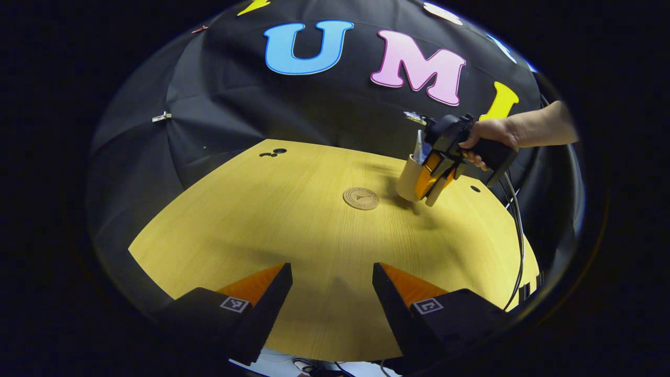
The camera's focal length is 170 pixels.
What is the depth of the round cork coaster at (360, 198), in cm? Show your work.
True span: about 9.0 cm
Edge pixels: (343, 194), (378, 203)
Span in the image = sqrt((378 - 343)^2 + (203 - 194)^2) = 36 px
Depth = focal length * true span / span in the image = 170 * 9.0 / 36 = 42.5 cm
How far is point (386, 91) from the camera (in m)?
0.469
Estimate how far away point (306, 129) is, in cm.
62.3
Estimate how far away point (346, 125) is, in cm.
59.6
